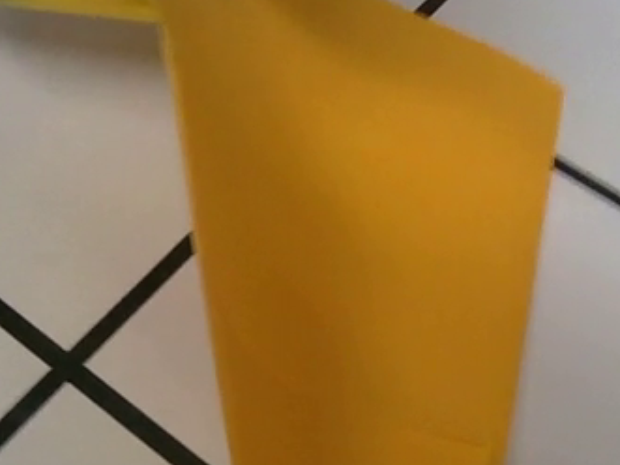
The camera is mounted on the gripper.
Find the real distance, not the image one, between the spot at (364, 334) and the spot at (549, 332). 0.037 m
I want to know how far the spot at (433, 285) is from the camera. 0.140 m
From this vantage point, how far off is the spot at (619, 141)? 0.173 m
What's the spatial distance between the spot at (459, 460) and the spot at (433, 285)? 0.033 m
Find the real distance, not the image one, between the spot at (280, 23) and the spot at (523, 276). 0.069 m
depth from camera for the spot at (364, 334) 0.131 m
